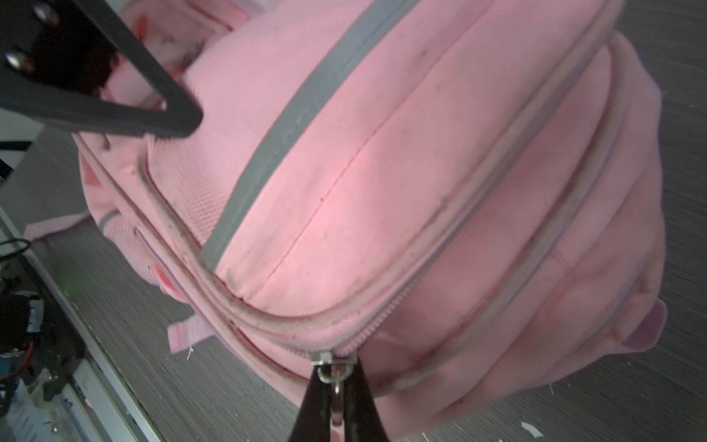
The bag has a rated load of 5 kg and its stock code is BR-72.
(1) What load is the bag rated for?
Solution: 5 kg
(2) Say how far the slider at (322, 359) is from the spot at (356, 131). Roughly is fine.
Solution: It comes to 7 centimetres.
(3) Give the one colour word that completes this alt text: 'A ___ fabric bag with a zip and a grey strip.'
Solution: Pink
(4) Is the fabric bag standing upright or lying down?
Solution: The bag is lying down.
(5) Let me know the depth of the spot at (297, 154). Roughly is fine.
Solution: 9 centimetres, roughly.
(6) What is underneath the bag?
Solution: A dark grey surface
